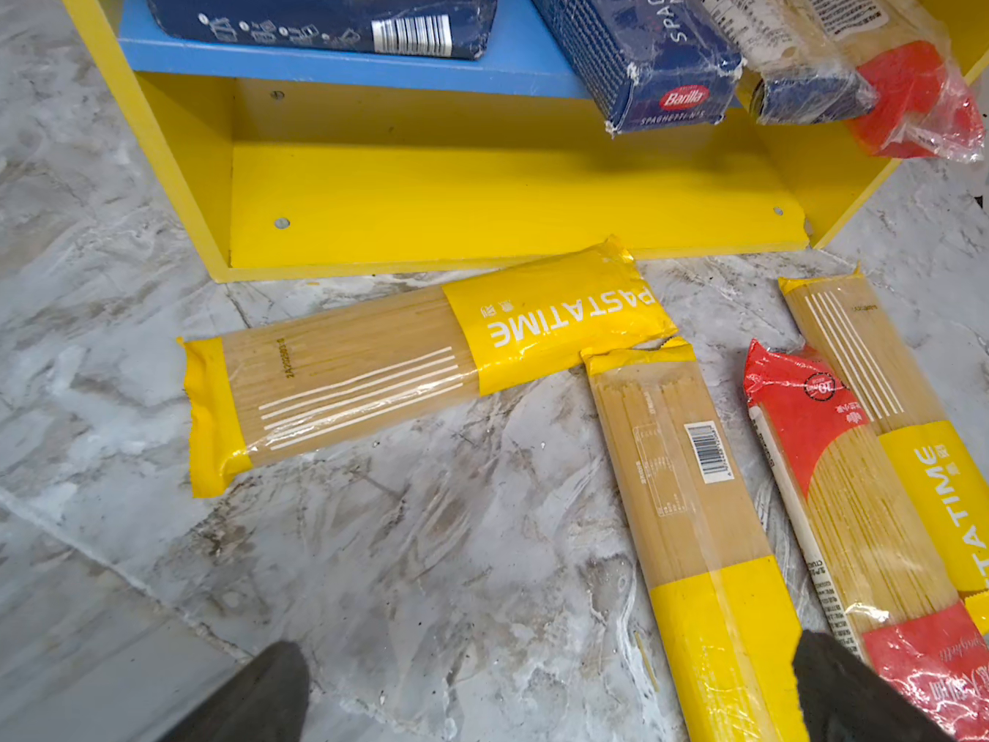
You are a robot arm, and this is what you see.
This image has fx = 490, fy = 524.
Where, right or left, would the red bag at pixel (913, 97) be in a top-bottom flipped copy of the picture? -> right
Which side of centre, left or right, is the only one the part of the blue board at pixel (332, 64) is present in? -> left
